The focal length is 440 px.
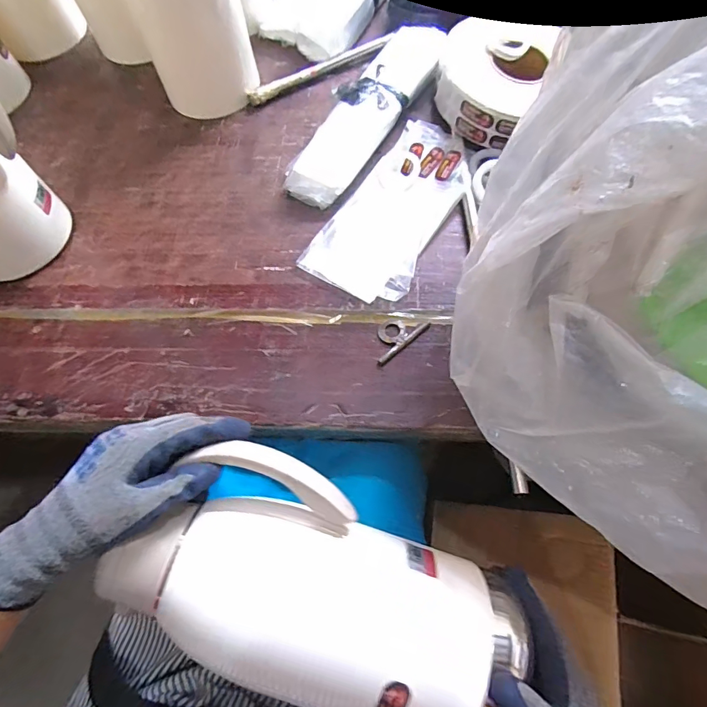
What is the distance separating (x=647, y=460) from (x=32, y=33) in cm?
93.7

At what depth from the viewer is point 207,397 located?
46.7 cm

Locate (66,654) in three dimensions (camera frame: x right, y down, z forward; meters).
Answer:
(-0.248, 0.260, 0.383)

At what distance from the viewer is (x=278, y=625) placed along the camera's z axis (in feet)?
1.041

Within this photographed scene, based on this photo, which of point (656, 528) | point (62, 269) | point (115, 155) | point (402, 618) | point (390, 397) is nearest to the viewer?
point (656, 528)

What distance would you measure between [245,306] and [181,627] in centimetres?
31.6

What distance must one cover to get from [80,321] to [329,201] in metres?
0.325

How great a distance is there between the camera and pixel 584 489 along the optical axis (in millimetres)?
286

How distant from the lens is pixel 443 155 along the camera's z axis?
22.57 inches

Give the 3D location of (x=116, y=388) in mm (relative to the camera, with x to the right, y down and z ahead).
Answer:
(-252, 37, 471)

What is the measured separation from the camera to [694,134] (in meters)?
0.227

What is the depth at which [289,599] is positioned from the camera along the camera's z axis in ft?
1.068

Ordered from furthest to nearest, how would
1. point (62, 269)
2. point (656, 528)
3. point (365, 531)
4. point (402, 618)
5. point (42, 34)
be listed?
1. point (42, 34)
2. point (62, 269)
3. point (365, 531)
4. point (402, 618)
5. point (656, 528)

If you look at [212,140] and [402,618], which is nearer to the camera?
[402,618]

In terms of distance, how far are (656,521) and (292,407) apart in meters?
0.319

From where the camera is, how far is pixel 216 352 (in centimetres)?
48.5

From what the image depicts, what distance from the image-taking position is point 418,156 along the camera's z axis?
0.576m

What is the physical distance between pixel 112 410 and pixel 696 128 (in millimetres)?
517

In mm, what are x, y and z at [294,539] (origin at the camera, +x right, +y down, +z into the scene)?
(-46, 146, 346)

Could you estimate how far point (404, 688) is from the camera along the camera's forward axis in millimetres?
300

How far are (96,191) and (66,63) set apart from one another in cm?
28.9

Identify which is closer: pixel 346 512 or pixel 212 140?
pixel 346 512
